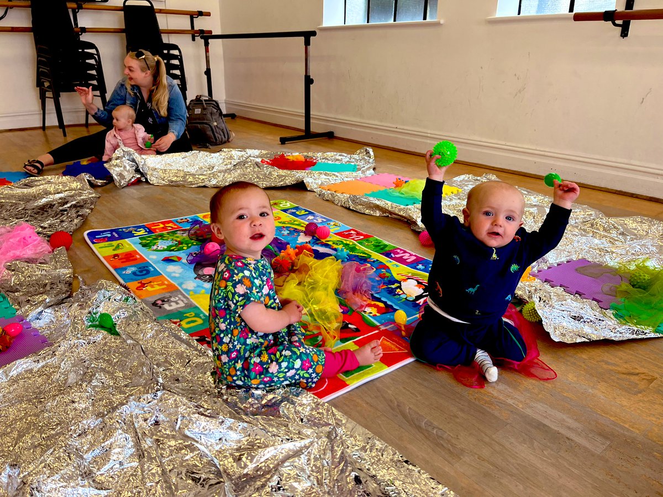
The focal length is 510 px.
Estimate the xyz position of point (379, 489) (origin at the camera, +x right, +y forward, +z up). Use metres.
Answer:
(0.09, 0.97, -0.45)

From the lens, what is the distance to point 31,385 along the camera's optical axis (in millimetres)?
1223

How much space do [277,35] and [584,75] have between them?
8.53ft

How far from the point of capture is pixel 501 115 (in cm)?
360

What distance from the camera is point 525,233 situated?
1402 millimetres

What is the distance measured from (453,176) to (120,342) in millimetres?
2633

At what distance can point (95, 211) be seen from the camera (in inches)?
103

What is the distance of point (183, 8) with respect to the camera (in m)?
5.81

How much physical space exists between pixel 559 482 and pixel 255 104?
18.0ft

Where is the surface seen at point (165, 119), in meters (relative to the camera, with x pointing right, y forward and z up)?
(-1.14, 3.52, 0.89)

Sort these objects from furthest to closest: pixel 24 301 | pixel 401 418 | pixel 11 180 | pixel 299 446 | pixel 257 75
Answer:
pixel 257 75, pixel 11 180, pixel 24 301, pixel 401 418, pixel 299 446

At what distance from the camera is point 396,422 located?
119 centimetres

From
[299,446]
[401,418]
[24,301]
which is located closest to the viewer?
[299,446]

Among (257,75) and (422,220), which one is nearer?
(422,220)

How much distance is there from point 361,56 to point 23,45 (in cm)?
325

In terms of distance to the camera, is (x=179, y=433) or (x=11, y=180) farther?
(x=11, y=180)

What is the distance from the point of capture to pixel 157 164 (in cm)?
328

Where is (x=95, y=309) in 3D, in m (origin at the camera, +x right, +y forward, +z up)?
(-0.71, 1.55, -0.18)

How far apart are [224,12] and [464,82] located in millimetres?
3583

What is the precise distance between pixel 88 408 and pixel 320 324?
0.65 meters

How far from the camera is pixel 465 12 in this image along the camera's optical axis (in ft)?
12.0

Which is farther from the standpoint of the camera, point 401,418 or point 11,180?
point 11,180

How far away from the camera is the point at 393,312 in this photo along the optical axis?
1676mm
